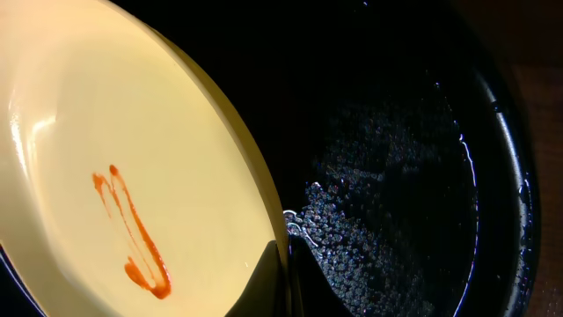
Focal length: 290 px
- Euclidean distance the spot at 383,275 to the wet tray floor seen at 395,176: 6.2cm
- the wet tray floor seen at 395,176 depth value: 14.7cm
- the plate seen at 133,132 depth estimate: 13.2cm
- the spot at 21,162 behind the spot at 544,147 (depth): 2.7cm
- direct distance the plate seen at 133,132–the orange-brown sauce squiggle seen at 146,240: 5.7cm
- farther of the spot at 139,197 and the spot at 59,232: The spot at 59,232
